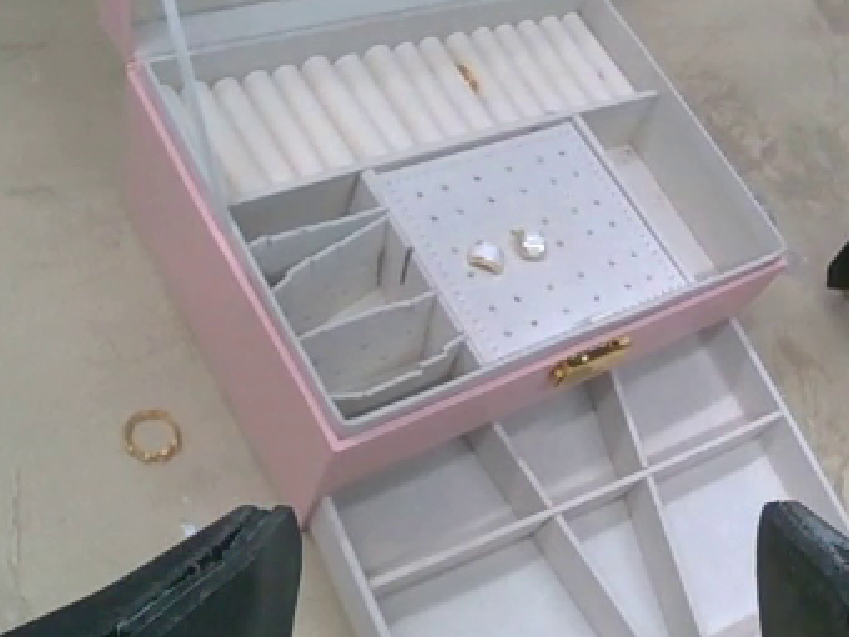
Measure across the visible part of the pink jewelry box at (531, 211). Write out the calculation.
Real size ≈ 24.4 cm
Edges: (179, 301), (724, 162)
Apparent size = √((724 − 179)² + (301 − 162)²) = 562 px
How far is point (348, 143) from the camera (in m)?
0.43
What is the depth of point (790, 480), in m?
0.50
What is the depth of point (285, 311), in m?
0.39
